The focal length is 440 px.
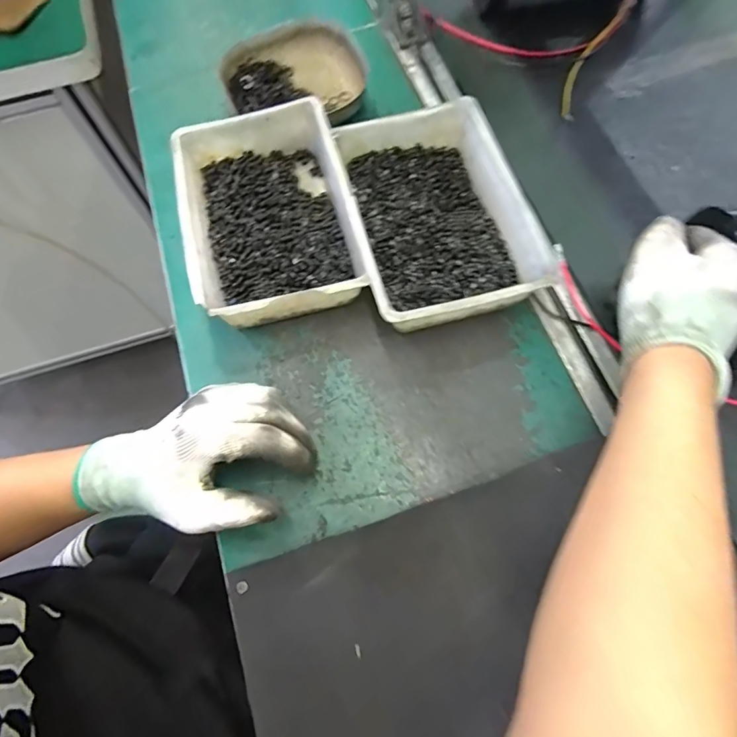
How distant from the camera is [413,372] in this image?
0.367m

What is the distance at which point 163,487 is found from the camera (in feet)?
0.965

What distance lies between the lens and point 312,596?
12.09 inches

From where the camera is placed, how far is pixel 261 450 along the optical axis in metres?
0.282

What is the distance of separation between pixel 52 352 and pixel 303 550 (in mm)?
987

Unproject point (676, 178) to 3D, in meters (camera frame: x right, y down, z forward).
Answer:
(0.296, -0.182, 0.425)

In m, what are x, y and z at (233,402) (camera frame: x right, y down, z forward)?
(-0.093, 0.024, 0.306)

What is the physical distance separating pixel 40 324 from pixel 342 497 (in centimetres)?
90.5

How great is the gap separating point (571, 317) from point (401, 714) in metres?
0.317

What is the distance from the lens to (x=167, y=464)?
288mm

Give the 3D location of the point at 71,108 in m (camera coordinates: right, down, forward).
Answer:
(-0.384, -0.336, 0.571)

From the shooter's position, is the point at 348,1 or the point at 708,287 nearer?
the point at 708,287

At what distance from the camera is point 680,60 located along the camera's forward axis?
1.568 ft

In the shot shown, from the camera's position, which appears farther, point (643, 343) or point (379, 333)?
point (379, 333)

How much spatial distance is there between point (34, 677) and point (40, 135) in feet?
2.100

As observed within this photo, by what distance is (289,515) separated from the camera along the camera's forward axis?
0.330 m

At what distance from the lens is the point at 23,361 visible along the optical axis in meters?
1.009

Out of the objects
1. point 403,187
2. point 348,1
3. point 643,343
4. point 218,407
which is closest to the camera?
point 643,343

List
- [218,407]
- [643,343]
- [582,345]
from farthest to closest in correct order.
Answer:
[582,345]
[218,407]
[643,343]

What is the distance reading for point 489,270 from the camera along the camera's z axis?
37.3 cm

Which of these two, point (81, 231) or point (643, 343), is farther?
point (81, 231)

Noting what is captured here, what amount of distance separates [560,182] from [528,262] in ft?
0.472

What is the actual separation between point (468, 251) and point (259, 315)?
0.186 meters
